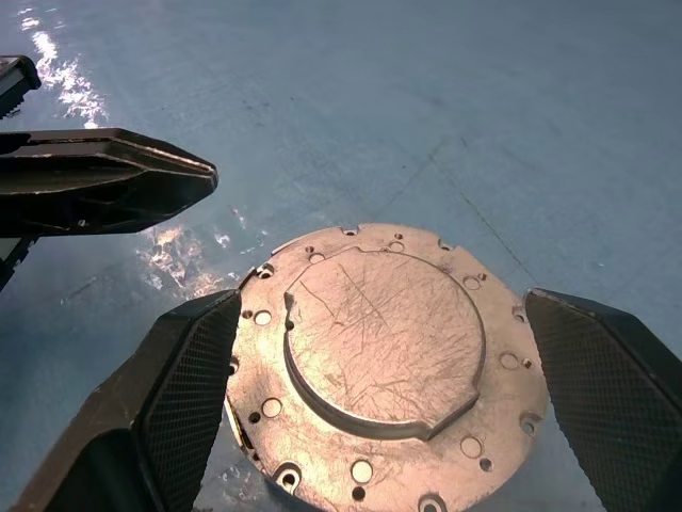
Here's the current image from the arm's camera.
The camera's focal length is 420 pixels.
[request] I want to know how far point <528, 227> is from the camera.
[reply] Maybe 8.3 inches.
[request] In three-dimensional space, how far apart are point <431, 165> and point <269, 244>?
[reply] Somewhere around 4.0 inches.
[request] So how far away from us is point <182, 405> in this picture?
[reply] That's 2.7 inches.
[request] depth check: point <43, 233> vs point <431, 165>, which is farther
[reply] Point <431, 165> is the more distant one.
[request] What's the distance to point <429, 398> from the camera position?
[reply] Around 3.9 inches.
[request] How much distance separates the camera from point <269, 244>?
[reply] Depth: 7.9 inches.
